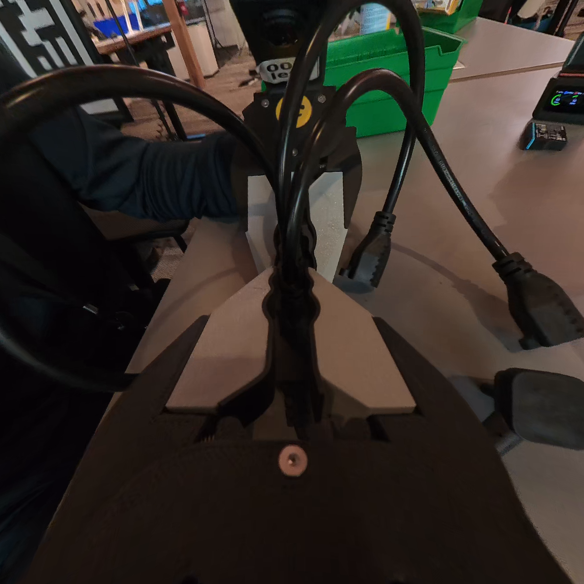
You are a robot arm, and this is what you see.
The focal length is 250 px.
### So which is further, the dark sleeve @ x=158, y=183 or the surface at x=97, y=5?
The surface at x=97, y=5 sits farther back.

### Give the depth of the green bin @ x=378, y=108 relative to the camera. Answer in m. A rough figure will do.
0.39 metres from the camera.

### Find out if the surface at x=516, y=147 is farther than 0.6 metres from the camera
True or false?
False

### Which sits closer to the camera, the black block @ x=546, y=407 or the surface at x=192, y=131, in this frame?
Pretty sure it's the black block @ x=546, y=407.

### Quick one: the surface at x=354, y=394 or the surface at x=28, y=255, which is farther out from the camera?
The more distant is the surface at x=28, y=255.

### Can you tell how far the surface at x=183, y=156 is from the camera in m? A rough figure will do.
It's roughly 0.30 metres from the lens.

### From the camera's point of view, is the surface at x=431, y=118 more than 0.97 metres away? True or false?
False

